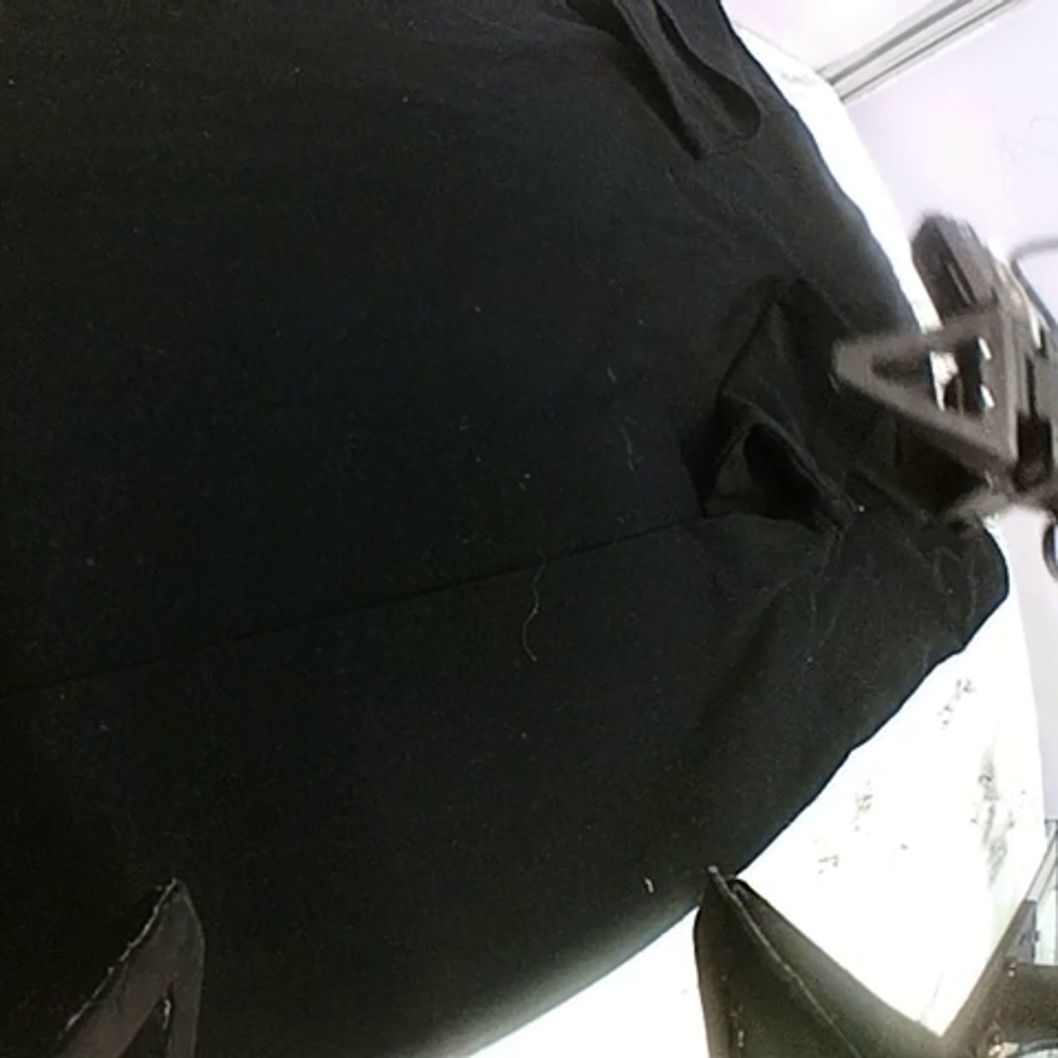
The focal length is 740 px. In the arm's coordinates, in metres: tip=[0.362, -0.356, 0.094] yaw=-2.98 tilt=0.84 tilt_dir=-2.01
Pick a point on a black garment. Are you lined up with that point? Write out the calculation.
Black garment: pixel (292, 435)
Spot straight below the gripper: (265, 844)
Error right in the picture ≈ 0.005 m
Error up in the picture ≈ 0.100 m
Picture right, in the arm's axes = (cos(yaw), sin(yaw)) = (cos(-2.98), sin(-2.98)) = (-0.987, -0.161)
Picture up, in the arm's axes = (-sin(yaw), cos(yaw)) = (0.161, -0.987)
Move = error right · picture right + error up · picture up = 0.005 · (-0.987, -0.161) + 0.100 · (0.161, -0.987) = (0.011, -0.100) m
Target = tip + move = (0.362, -0.356) + (0.011, -0.100) = (0.373, -0.456) m
Distance to move = √(0.011² + (-0.100)²) = 0.101 m
Lined up (within 0.02 m)? 0.101 ≥ 0.02, so no
